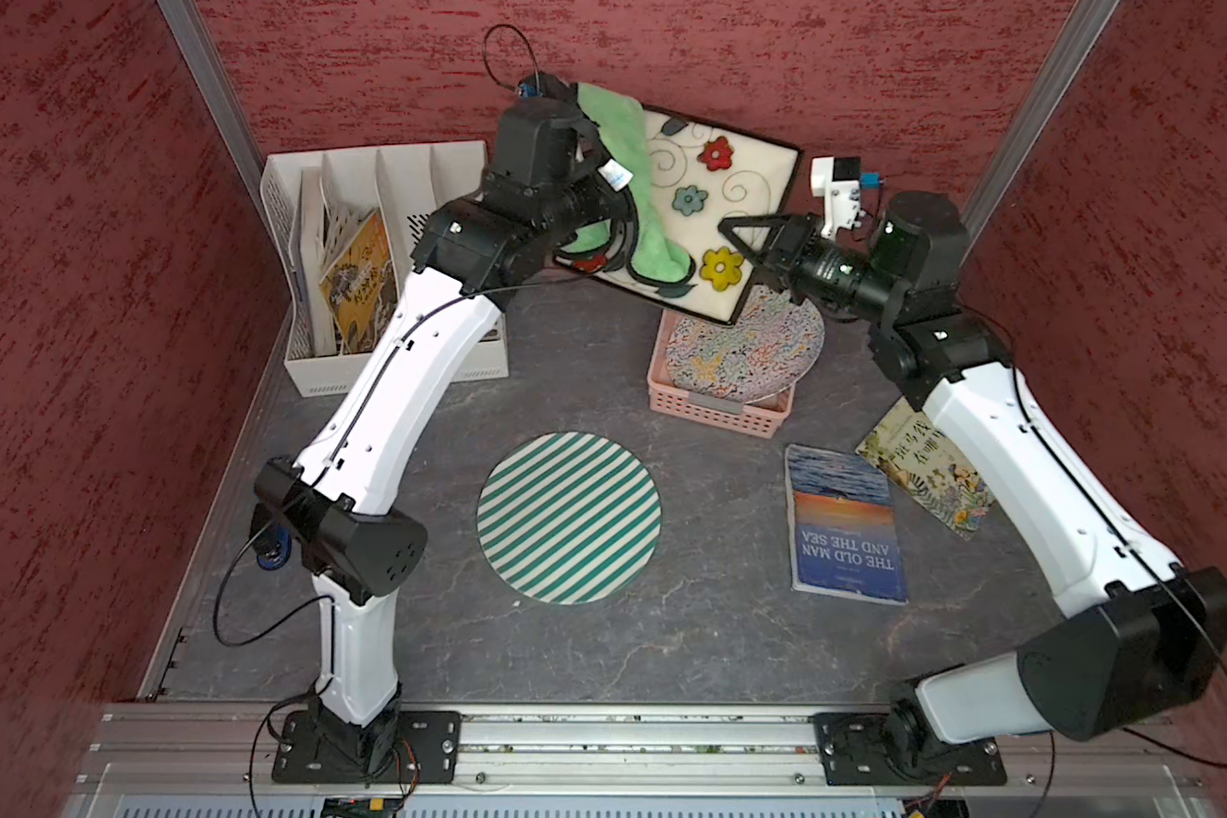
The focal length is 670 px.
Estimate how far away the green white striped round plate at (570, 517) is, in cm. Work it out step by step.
Opposite edges: (507, 580), (633, 454)
True size ≈ 24.9 cm
Apparent size = sqrt((633 - 507)^2 + (580 - 454)^2) = 178 px
Depth = focal length * true size / apparent size = 670 * 24.9 / 178 = 93.7 cm
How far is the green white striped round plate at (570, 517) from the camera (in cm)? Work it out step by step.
Opposite edges: (507, 454), (633, 580)
True size ≈ 25.3 cm
Apparent size = sqrt((633 - 507)^2 + (580 - 454)^2) = 178 px
Depth = focal length * true size / apparent size = 670 * 25.3 / 178 = 95.2 cm
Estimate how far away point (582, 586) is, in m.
0.868
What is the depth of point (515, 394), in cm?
107.4
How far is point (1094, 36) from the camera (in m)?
0.894
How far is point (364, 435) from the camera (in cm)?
47.6
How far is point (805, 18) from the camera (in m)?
0.901
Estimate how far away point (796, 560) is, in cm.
87.4
